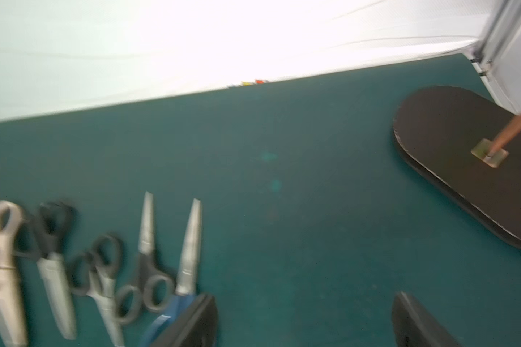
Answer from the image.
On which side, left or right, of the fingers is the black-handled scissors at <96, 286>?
Left
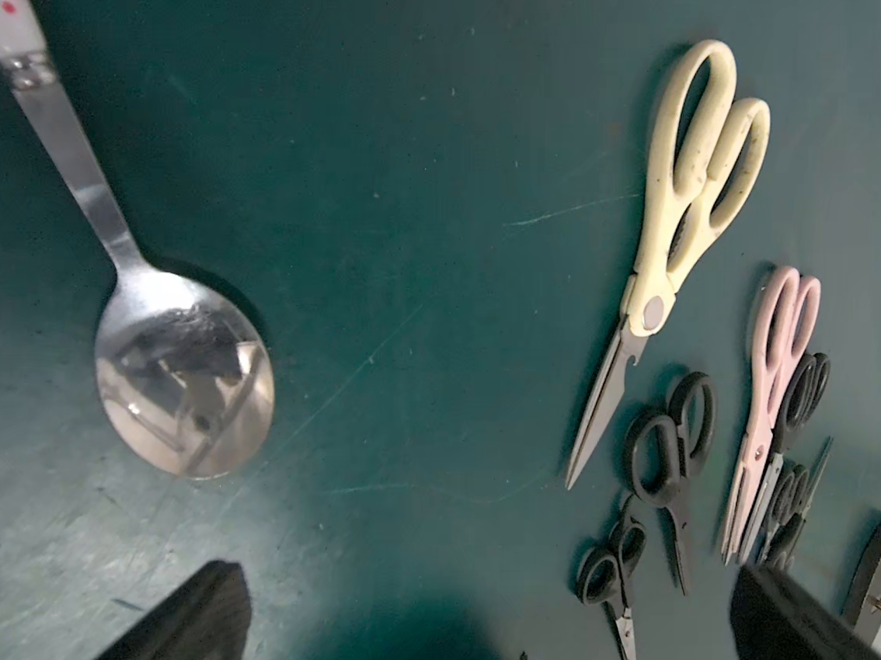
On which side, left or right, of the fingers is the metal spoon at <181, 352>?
Left
